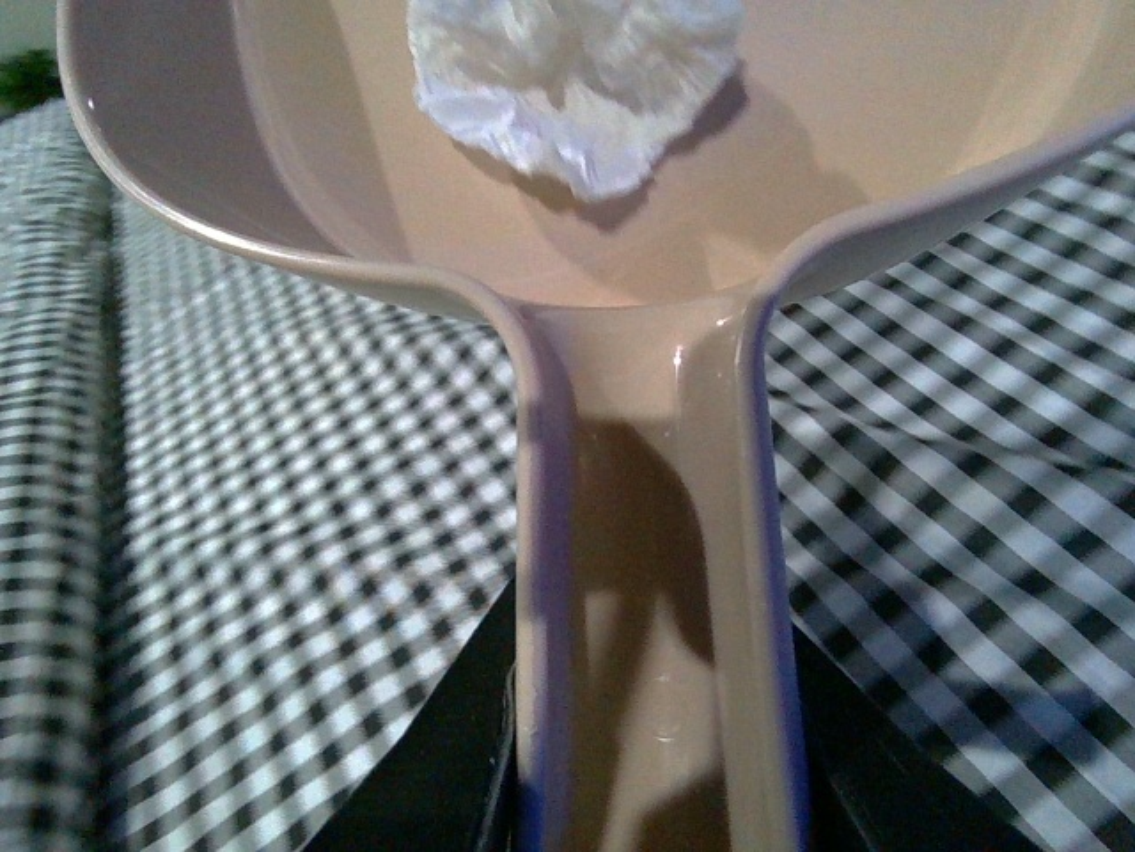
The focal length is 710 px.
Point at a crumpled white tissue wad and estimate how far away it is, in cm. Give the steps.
Pixel: (571, 80)
Endpoints: (417, 102), (708, 102)
Size in the image = 708 - 417 = 291 px
Actual size ≈ 6.7 cm
Distance from the camera = focal length × actual size / size in the image = 710 × 6.7 / 291 = 16.3 cm
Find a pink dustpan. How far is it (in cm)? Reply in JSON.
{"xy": [852, 144], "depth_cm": 14.7}
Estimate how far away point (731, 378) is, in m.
0.081
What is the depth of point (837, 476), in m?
0.281
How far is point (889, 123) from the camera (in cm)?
14.6
